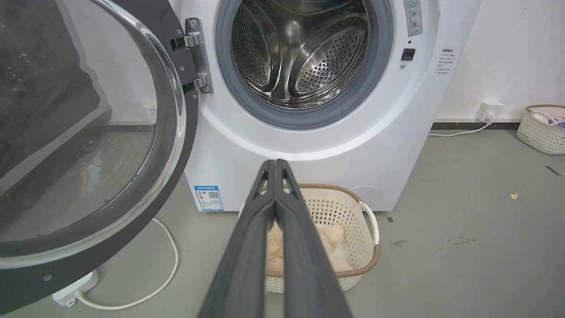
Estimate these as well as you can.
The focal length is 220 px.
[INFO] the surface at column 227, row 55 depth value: 0.420 meters
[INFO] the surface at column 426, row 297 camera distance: 0.493 meters
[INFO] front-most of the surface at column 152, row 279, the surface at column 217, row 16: the surface at column 217, row 16
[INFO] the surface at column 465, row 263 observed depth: 0.554 meters
